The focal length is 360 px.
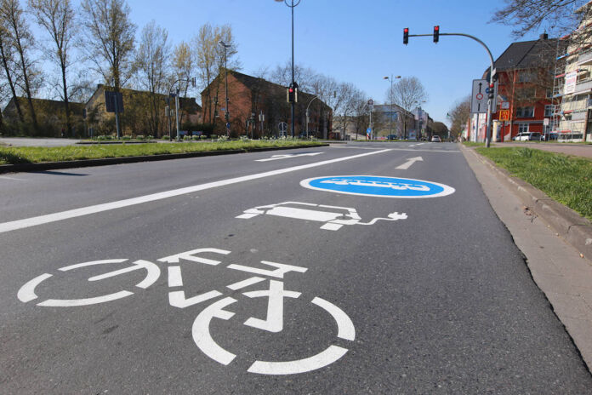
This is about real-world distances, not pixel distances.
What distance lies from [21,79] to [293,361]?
2034 inches

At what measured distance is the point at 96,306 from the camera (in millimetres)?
2244

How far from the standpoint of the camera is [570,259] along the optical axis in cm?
341

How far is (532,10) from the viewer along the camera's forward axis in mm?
9672

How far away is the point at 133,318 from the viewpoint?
211 centimetres

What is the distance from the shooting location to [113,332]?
1981 millimetres

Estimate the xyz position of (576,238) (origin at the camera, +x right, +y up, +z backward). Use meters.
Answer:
(2.90, -0.43, -3.75)

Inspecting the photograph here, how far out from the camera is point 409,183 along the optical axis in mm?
8156

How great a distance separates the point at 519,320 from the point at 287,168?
8.51m

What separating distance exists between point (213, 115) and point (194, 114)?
11595 mm

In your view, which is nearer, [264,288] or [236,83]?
[264,288]

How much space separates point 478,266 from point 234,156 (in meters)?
13.4

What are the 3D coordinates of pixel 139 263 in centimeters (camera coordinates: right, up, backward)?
(-127, -54, -296)

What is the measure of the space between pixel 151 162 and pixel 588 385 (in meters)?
12.5

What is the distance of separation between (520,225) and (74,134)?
5152 cm

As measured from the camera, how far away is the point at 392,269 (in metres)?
3.00

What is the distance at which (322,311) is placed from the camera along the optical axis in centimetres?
225

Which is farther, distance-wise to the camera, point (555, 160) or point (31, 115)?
point (31, 115)

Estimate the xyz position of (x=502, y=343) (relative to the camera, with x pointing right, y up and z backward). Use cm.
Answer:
(112, -79, -197)

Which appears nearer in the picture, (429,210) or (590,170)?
(429,210)

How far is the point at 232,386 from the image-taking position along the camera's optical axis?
1594mm

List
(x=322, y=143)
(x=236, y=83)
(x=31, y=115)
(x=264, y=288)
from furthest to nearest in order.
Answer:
(x=236, y=83) → (x=31, y=115) → (x=322, y=143) → (x=264, y=288)

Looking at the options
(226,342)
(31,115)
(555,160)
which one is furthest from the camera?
(31,115)
